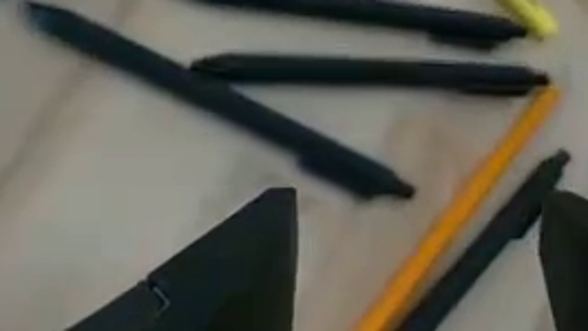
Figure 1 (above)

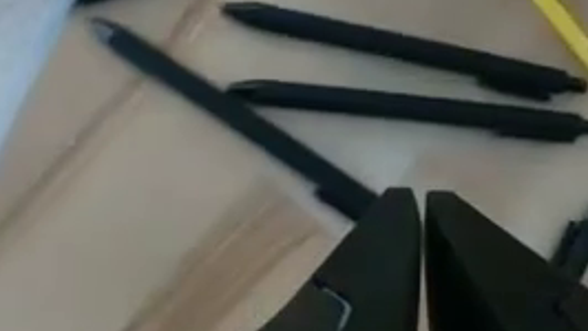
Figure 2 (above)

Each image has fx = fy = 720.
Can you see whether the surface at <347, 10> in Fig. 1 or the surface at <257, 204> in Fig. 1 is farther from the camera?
I think the surface at <347, 10> in Fig. 1.
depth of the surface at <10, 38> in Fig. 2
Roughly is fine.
Roughly 0.29 m from the viewpoint.
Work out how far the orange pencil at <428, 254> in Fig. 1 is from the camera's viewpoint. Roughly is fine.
Maybe 0.29 m.
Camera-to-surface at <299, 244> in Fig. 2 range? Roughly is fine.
Looks like 0.30 m.
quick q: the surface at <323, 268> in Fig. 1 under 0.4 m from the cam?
Yes
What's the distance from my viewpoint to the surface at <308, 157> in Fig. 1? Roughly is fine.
It's about 0.29 m away.
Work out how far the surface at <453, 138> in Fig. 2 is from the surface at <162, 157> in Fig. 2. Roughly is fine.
Looks like 0.12 m.
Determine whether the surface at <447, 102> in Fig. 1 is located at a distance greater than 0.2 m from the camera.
Yes
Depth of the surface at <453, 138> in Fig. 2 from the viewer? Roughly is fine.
Estimated at 0.31 m.
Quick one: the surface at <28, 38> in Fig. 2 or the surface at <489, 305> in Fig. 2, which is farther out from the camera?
Looks like the surface at <28, 38> in Fig. 2.
